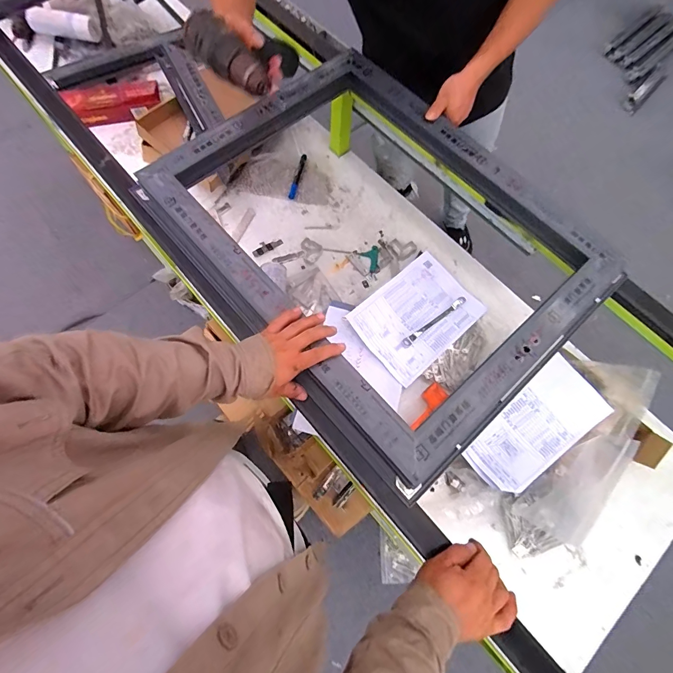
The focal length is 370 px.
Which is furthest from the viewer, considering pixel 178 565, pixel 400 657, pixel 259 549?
pixel 400 657

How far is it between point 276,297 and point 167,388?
0.783ft

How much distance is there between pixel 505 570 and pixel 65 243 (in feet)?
6.889

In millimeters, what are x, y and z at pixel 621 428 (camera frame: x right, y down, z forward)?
(560, 181, 727)

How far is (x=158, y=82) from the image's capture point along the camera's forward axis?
1.111 meters

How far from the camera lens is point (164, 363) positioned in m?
0.405

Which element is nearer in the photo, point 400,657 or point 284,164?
point 400,657

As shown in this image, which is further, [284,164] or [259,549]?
[284,164]

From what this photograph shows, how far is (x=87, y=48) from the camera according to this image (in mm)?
1170

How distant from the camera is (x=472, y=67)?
2.264 ft

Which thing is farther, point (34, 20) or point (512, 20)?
point (34, 20)

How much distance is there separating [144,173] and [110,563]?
66.0 centimetres

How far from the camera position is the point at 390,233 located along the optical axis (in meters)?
0.980

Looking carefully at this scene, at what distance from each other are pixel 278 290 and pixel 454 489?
540mm

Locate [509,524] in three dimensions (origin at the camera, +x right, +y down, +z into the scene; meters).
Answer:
(0.346, 0.376, 0.739)

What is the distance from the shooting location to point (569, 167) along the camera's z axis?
1.891 metres

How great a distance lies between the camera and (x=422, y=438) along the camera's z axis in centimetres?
52.1

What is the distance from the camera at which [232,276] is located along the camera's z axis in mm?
595

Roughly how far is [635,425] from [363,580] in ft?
3.094

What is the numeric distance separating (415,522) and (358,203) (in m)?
0.793

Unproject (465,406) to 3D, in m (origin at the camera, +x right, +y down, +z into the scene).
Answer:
(0.186, 0.100, 0.533)

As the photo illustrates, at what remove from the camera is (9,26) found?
110.9 centimetres

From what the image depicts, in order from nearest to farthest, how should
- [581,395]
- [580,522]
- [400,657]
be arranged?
[400,657] < [580,522] < [581,395]
